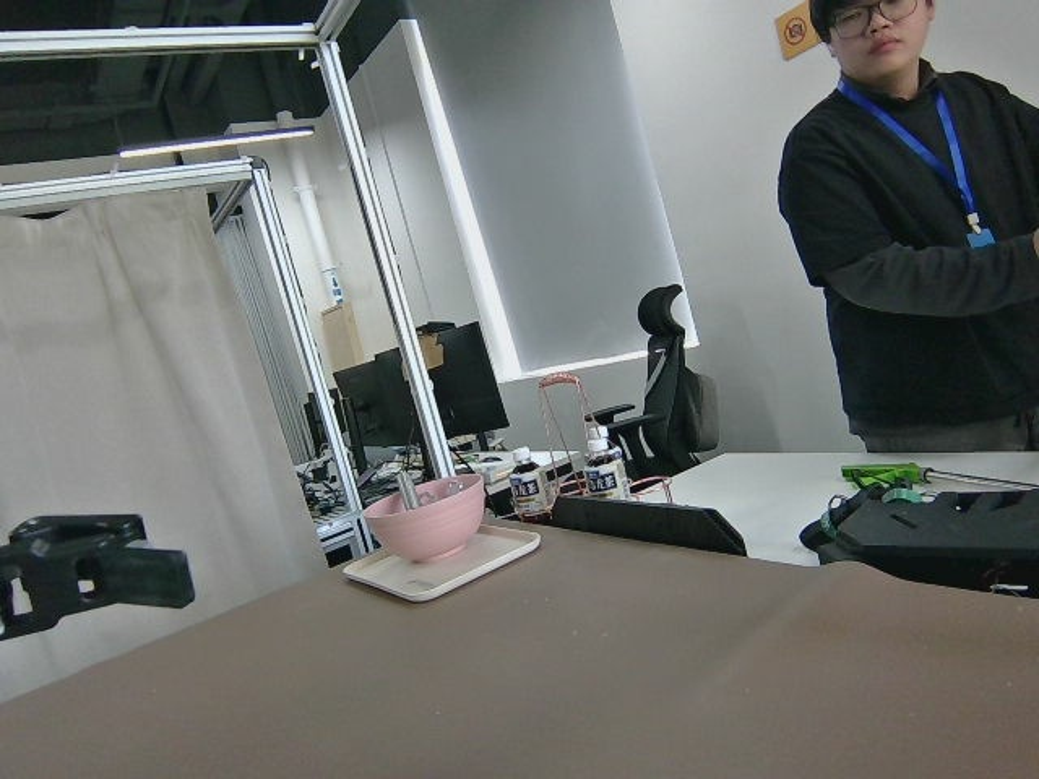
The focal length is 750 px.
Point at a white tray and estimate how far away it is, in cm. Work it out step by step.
Pixel: (492, 547)
Opposite edges: (368, 584), (539, 541)
Apparent span = √((539 - 368)² + (584 - 541)²) = 176 px
Actual span ≈ 25.8 cm
Distance = focal length · actual span / apparent span = 750 · 25.8 / 176 = 109.9 cm
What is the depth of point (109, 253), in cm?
169.0
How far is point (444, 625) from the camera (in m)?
0.886
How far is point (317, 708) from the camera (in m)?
0.751
